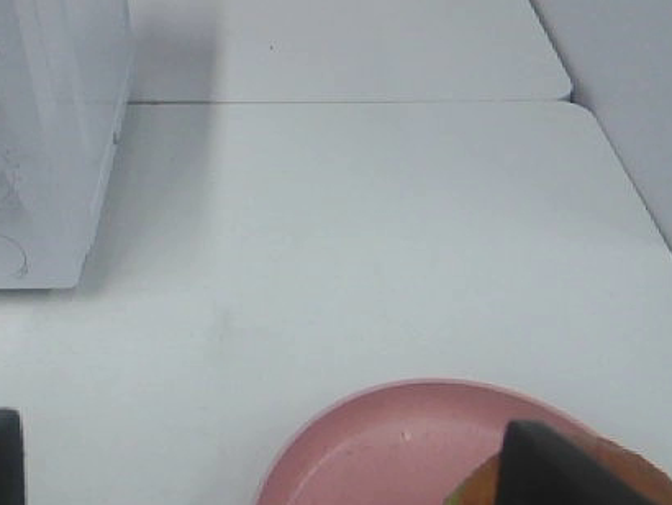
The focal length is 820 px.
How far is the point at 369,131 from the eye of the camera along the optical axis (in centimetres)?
67.6

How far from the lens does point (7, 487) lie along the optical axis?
0.346 ft

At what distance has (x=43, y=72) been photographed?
422 millimetres

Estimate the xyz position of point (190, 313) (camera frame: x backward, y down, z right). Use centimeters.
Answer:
(-51.5, 3.9, -9.2)

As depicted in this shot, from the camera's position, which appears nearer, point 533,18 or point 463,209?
point 463,209

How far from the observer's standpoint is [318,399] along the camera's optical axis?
47.2 cm

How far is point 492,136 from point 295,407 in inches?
12.45

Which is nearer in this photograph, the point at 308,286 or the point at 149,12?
the point at 308,286

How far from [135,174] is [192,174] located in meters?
0.044

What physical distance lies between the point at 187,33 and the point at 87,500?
1.610 feet

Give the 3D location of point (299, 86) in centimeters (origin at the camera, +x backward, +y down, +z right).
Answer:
(-71.6, -14.5, -3.2)

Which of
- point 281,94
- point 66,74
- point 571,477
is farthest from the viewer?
point 281,94

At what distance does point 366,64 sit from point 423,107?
3.03 inches

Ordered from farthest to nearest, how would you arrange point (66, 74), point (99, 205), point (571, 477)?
point (99, 205) > point (66, 74) > point (571, 477)

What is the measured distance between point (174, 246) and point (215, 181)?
7.9 cm

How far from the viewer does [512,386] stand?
487 mm

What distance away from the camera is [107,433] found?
1.463 ft

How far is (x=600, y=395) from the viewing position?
1.595 ft

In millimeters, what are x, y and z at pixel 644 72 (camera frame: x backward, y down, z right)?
(-621, -130, 223)

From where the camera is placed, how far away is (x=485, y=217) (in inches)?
23.67

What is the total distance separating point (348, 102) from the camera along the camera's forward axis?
707mm

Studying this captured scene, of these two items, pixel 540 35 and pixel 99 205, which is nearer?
pixel 99 205

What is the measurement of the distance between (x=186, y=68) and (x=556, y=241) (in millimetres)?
359
